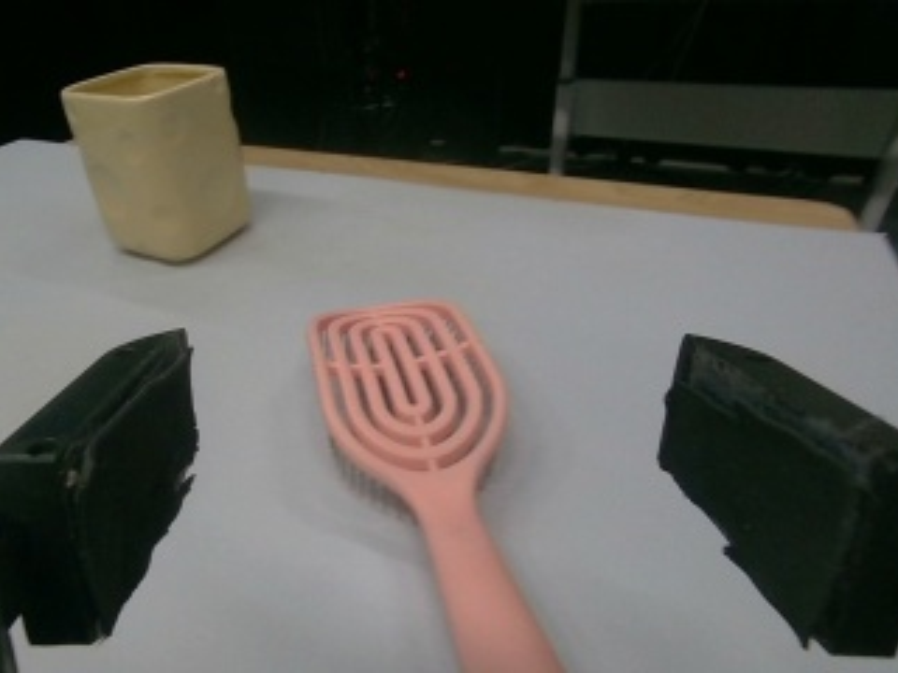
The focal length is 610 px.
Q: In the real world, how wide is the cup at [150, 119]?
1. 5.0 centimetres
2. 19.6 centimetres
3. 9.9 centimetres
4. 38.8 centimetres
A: 3
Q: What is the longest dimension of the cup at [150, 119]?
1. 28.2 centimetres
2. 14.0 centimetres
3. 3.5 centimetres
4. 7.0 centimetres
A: 2
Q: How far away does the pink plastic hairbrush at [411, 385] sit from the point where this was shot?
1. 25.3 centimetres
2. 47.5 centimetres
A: 1
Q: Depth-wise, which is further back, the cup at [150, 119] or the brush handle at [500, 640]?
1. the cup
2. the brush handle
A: 1
